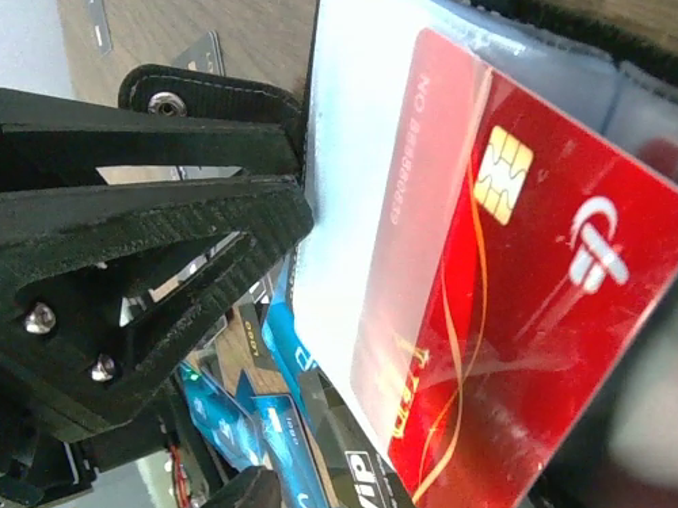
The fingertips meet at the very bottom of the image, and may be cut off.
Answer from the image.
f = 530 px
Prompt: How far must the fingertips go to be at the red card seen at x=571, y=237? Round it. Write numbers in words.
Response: two inches

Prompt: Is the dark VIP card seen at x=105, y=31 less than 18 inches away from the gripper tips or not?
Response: yes

